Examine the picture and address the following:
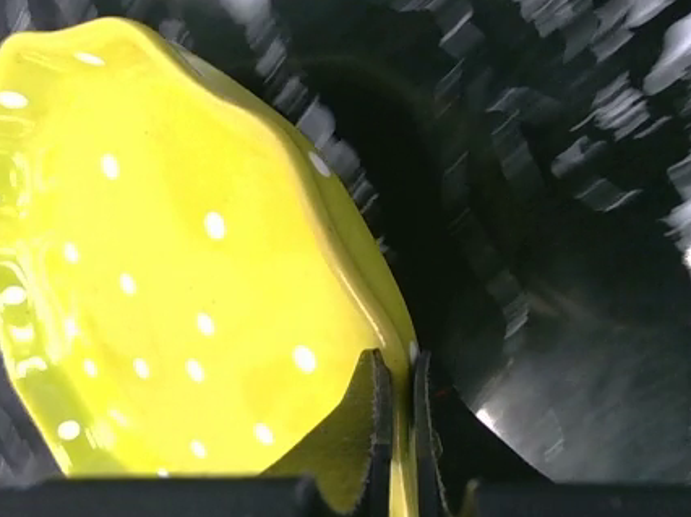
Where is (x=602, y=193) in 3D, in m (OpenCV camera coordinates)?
(0.073, -0.019, 0.175)

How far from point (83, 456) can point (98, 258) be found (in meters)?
0.085

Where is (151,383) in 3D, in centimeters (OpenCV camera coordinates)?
(-6.8, 4.4, 23.1)

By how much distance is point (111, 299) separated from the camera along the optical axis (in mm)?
225

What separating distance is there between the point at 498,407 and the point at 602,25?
12.0 centimetres

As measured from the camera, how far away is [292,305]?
163 mm

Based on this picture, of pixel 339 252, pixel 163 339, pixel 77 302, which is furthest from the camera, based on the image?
pixel 77 302

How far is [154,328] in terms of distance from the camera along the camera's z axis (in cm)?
21.5

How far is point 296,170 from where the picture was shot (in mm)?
136

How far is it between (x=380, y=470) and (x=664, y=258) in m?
0.128

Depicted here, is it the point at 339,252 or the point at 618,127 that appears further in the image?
the point at 618,127

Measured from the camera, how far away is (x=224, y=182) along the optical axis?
16.2 cm

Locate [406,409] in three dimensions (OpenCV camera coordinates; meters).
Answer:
(0.010, 0.025, 0.104)

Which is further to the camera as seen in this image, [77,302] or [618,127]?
[77,302]

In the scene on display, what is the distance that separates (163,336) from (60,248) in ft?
0.170

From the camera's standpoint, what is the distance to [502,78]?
18.1 centimetres

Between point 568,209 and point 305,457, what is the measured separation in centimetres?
12.5

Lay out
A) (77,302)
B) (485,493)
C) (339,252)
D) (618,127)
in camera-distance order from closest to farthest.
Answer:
(485,493), (339,252), (618,127), (77,302)

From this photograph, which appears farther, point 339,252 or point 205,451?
point 205,451

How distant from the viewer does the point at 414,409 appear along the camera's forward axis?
0.342ft

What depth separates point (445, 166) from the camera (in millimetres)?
194

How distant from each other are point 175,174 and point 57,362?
0.399 feet

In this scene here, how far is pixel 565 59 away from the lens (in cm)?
17.2
